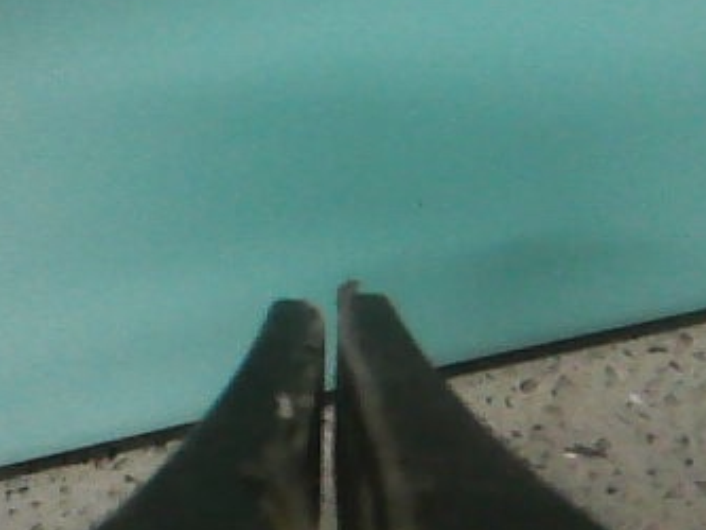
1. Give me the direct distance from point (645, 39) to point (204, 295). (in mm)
69 millimetres
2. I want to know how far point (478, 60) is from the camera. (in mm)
129 millimetres
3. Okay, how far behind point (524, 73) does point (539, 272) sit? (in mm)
26 millimetres
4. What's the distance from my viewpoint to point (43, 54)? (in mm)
119 millimetres
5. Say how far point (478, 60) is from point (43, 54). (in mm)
53 millimetres
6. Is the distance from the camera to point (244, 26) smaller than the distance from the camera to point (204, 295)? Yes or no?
Yes
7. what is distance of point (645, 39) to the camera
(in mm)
131 millimetres
